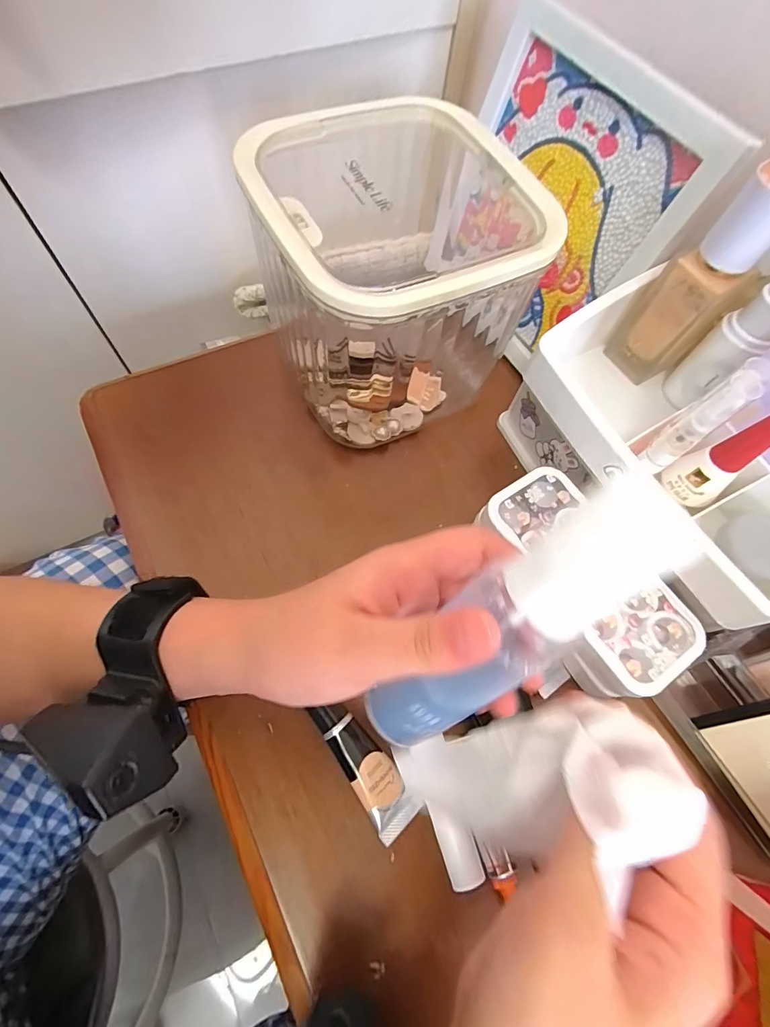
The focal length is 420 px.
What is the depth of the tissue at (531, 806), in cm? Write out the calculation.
Opposite edges: (393, 750), (626, 909)
Actual size ≈ 10.9 cm
Size in pixels = √((626 − 393)² + (909 − 750)²) = 282 px
Depth = focal length × actual size ÷ size in pixels = 420 × 10.9 ÷ 282 = 16.2 cm
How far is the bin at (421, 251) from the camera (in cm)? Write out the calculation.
Opposite edges: (320, 109), (399, 440)
Actual size ≈ 22.3 cm
Size in pixels = √((399 − 320)² + (440 − 109)²) = 340 px
Depth = focal length × actual size ÷ size in pixels = 420 × 22.3 ÷ 340 = 27.5 cm
